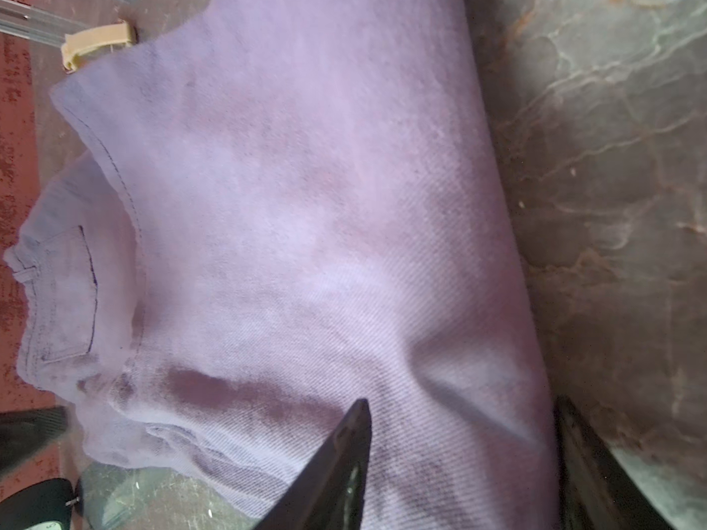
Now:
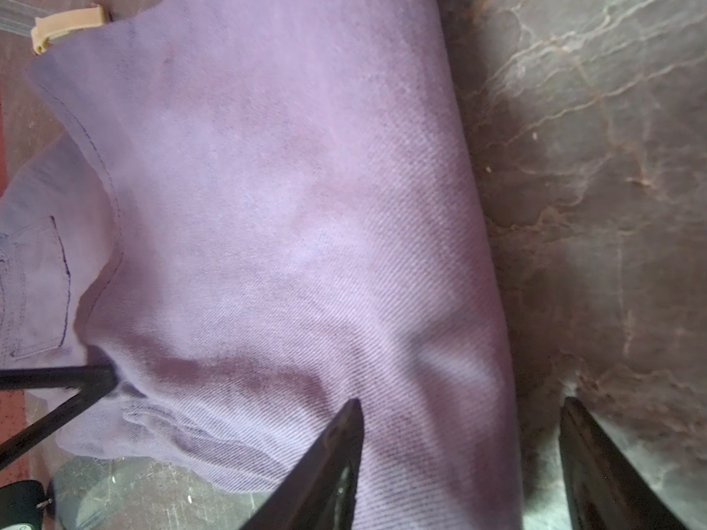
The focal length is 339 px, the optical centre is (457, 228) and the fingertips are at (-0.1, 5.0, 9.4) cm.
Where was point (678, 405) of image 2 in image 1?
out of view
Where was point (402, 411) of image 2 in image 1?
[431, 458]
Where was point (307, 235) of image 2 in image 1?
[329, 270]
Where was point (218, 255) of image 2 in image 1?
[240, 278]
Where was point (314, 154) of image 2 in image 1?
[337, 189]
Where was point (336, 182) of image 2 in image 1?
[361, 221]
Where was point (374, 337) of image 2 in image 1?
[401, 376]
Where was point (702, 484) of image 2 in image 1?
out of view
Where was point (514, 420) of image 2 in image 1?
[548, 475]
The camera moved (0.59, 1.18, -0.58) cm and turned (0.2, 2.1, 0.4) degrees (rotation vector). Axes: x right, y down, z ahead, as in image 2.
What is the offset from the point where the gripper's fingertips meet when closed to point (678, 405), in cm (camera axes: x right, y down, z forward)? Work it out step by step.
In image 1: out of view, so can't triangulate
Depth ≈ 9.0 cm
Right of the camera ≈ 5.9 cm
Down from the camera ≈ 4.4 cm
From the fingertips = (right, down, depth) - fingertips = (5.9, 4.4, 9.0) - (-0.1, 5.0, 9.4) = (6.0, -0.6, -0.4) cm
Between the fingers? no
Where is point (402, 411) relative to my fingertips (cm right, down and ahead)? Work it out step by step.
In image 1: (431, 458)
Lens distortion: small
With the camera's turn undone = (431, 458) rotated by (-0.2, -2.1, -0.4) degrees = (420, 461)
Parallax in y = 461 - 411 = 50 px
Pixels from centre = 461 - 228 = 233 px
Depth = (focal length * move down - pixels from centre * move ahead) / parallax = (339 * 1.18 - 233 * (-0.58)) / 50 = (400.02 - (-135.14)) / 50 = 535.16 / 50 = 10.7 cm
Right of the camera ≈ -1.7 cm
Down from the camera ≈ 5.4 cm
From the fingertips = (right, down, depth) - fingertips = (-1.7, 5.4, 10.7) - (-0.1, 5.0, 9.4) = (-1.6, 0.4, 1.3) cm
Between the fingers? maybe
